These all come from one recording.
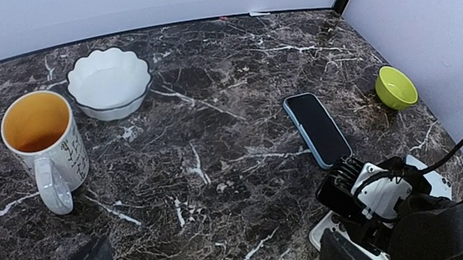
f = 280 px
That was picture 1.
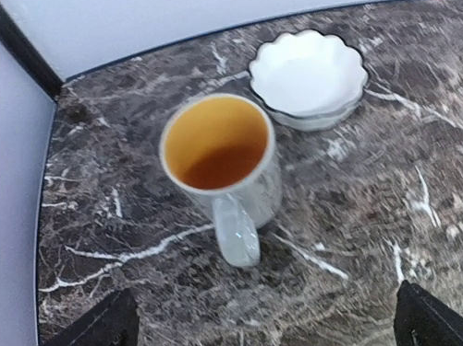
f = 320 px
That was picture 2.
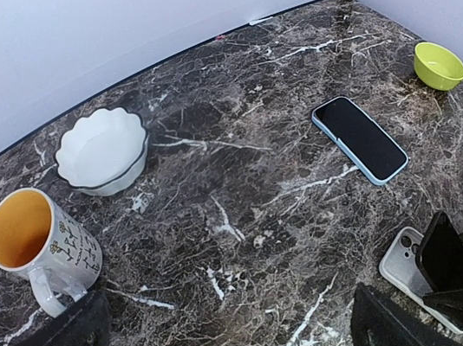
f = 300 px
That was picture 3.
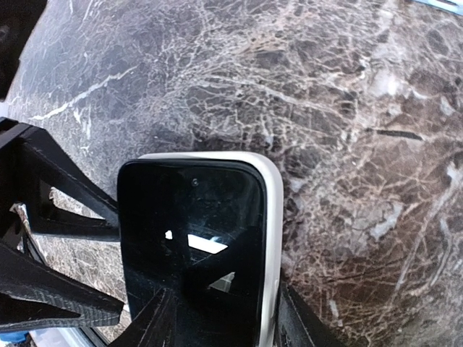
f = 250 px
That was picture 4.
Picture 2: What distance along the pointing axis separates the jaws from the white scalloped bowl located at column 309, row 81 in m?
0.327 metres.
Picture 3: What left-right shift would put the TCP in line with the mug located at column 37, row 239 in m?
0.215 metres left.
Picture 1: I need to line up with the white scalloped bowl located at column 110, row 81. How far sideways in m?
0.176 metres left.
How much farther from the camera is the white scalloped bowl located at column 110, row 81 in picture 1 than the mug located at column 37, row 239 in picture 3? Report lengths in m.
0.185 metres.
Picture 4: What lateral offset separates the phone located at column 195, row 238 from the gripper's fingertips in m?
0.012 metres left.
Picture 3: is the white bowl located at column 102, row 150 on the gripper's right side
No.
